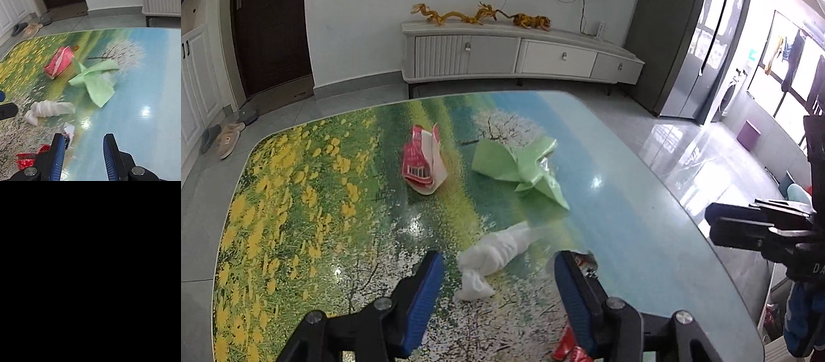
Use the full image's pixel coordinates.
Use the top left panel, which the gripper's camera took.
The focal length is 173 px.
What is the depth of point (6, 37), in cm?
207.4
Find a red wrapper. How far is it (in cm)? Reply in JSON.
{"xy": [28, 158], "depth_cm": 22.2}
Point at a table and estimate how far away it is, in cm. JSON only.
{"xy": [170, 96], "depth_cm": 24.0}
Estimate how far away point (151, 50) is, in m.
0.325
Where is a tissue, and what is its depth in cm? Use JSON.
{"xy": [50, 110], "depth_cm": 27.4}
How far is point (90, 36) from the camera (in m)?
0.435
